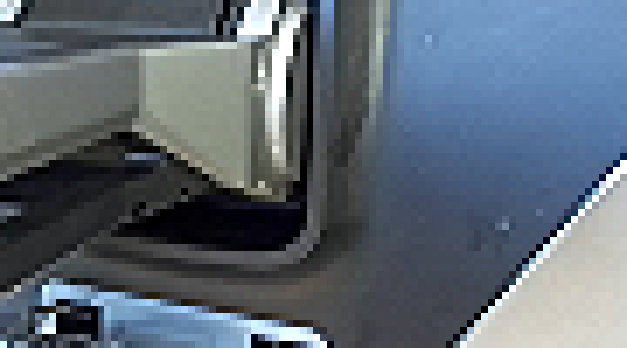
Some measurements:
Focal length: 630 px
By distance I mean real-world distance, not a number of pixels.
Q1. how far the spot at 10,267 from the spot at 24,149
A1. Roughly 3.9 cm.

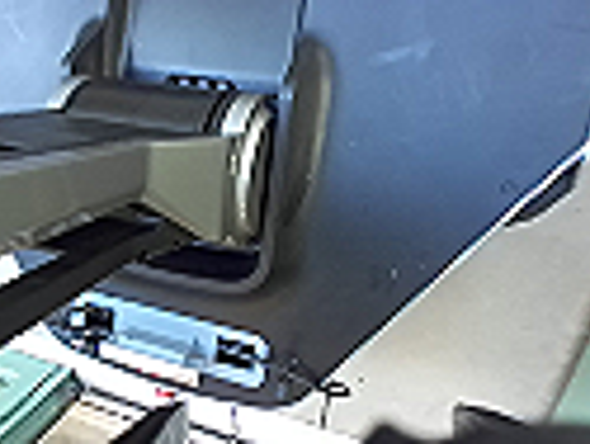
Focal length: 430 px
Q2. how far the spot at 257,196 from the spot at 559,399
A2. Roughly 64.3 cm.

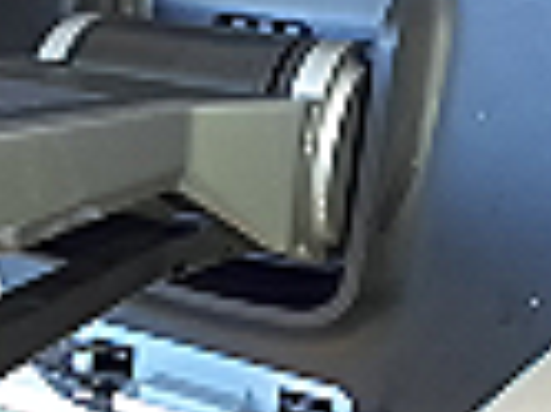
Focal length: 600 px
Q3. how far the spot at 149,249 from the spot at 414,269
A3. Roughly 18.7 cm.

